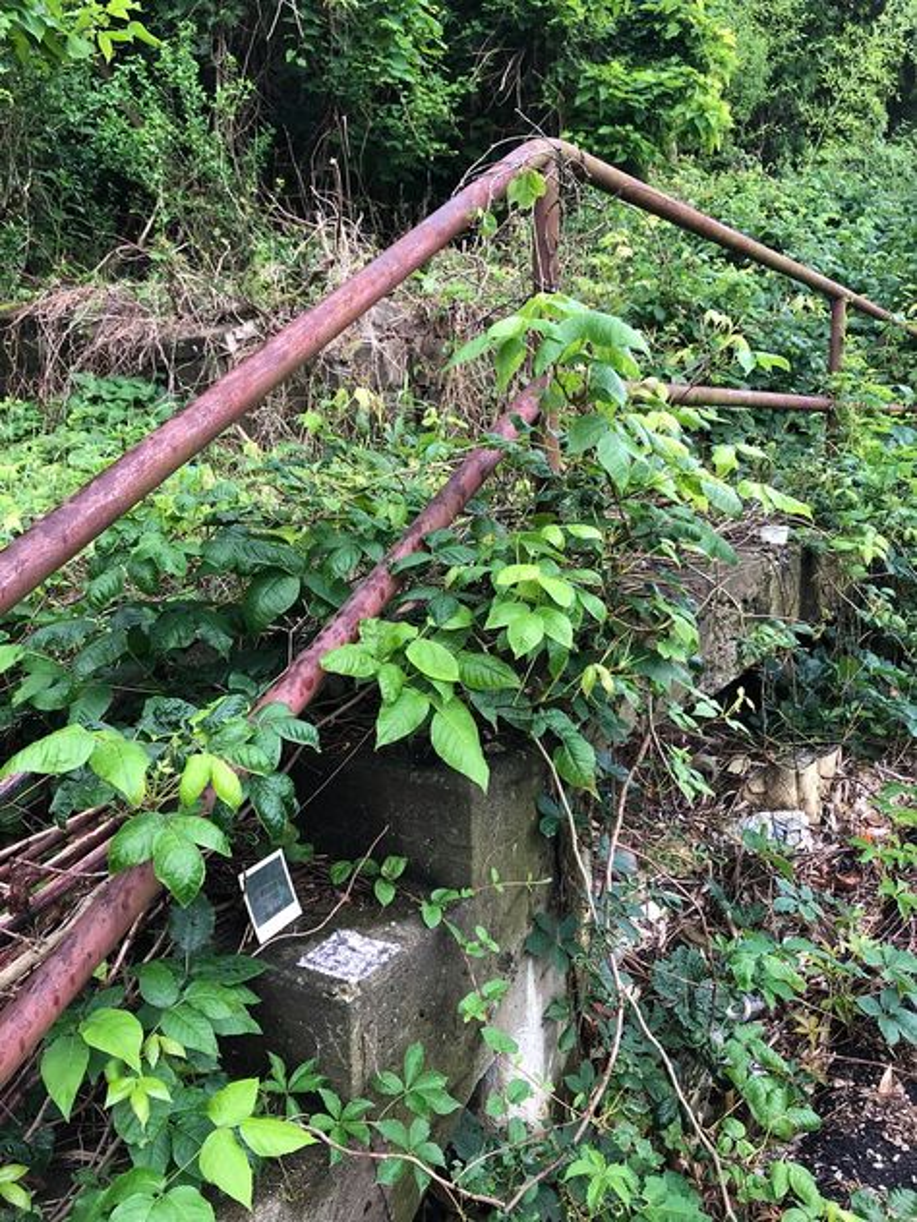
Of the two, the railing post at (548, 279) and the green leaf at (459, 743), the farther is the railing post.
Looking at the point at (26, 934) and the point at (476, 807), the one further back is the point at (476, 807).
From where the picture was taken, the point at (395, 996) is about 5ft away.
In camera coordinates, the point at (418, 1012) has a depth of 5ft.
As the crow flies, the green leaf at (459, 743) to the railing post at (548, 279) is 3ft.
